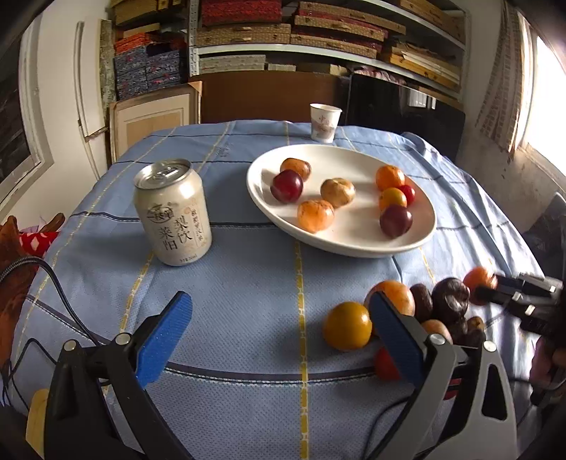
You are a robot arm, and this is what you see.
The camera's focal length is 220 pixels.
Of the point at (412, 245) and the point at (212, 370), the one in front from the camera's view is the point at (212, 370).
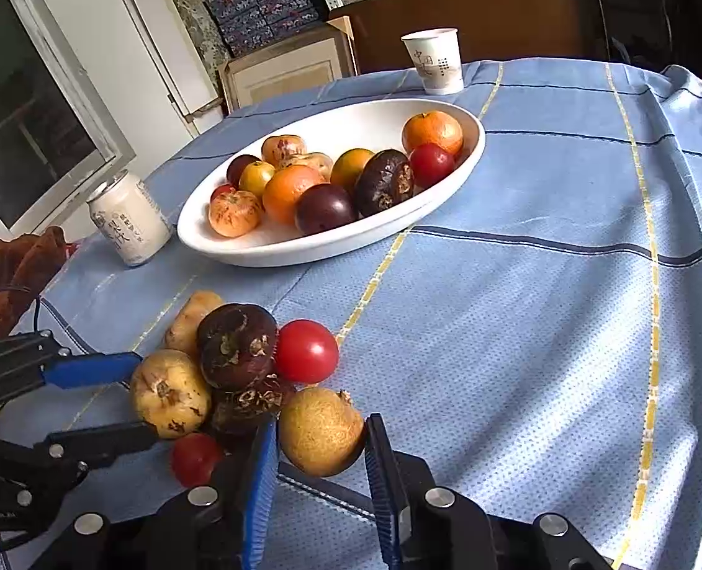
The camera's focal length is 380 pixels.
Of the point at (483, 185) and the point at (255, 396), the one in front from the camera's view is the point at (255, 396).
